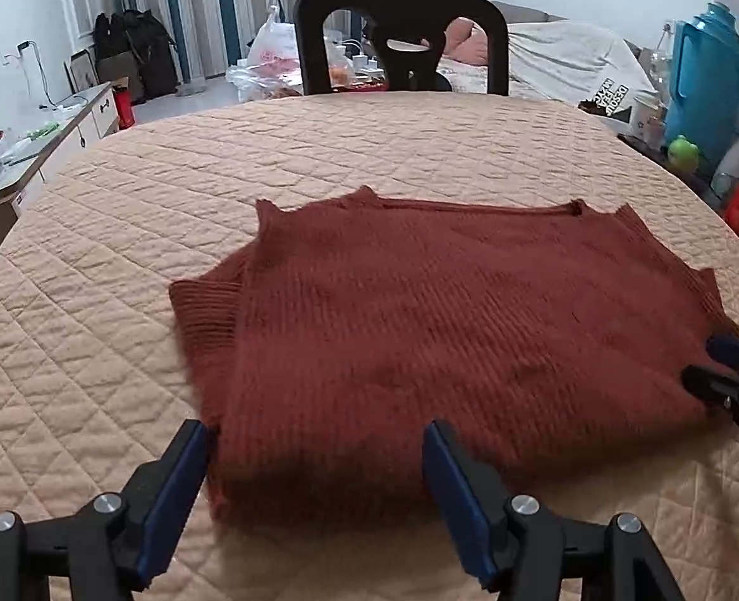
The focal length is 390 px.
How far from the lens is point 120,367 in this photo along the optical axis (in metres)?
0.170

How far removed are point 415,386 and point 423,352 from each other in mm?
18

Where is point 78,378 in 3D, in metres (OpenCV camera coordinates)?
(-0.153, 0.040, 0.161)

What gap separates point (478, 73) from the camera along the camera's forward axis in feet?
6.761

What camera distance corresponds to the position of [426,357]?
0.157 m

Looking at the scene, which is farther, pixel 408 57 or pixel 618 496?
pixel 408 57

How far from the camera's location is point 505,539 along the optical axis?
68 mm

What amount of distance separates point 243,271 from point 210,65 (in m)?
4.111

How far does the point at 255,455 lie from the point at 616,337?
0.185m

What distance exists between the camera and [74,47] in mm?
1905

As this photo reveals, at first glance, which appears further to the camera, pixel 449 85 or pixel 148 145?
pixel 449 85

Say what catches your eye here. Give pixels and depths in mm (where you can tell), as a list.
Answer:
- black chair (402, 40): 558 mm
- blue thermos jug (705, 71)
- quilted peach table cover (320, 154): 342 mm
- small rust-red knitted sweater (433, 324): 174 mm

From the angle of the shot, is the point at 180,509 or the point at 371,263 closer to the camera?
the point at 180,509

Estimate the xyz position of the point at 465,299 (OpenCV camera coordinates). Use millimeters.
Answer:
(48, -1, 189)

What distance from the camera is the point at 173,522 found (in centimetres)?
7.2

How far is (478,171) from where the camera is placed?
341 mm

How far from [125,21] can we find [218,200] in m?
3.778

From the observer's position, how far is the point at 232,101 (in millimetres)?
2678
